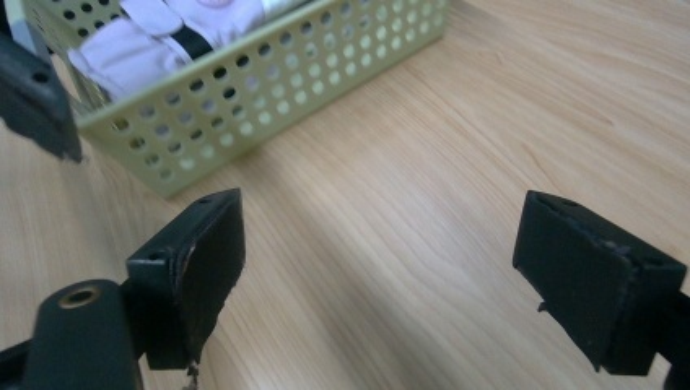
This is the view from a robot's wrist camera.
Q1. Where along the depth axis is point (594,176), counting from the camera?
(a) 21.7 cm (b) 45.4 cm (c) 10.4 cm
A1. a

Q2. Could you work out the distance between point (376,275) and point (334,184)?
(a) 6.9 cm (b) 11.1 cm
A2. a

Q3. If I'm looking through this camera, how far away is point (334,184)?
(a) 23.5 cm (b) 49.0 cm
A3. a

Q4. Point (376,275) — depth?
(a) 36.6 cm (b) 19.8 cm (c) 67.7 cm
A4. b

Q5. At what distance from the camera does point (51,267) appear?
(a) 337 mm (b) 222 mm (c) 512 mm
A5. b

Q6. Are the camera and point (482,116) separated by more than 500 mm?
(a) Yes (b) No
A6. b

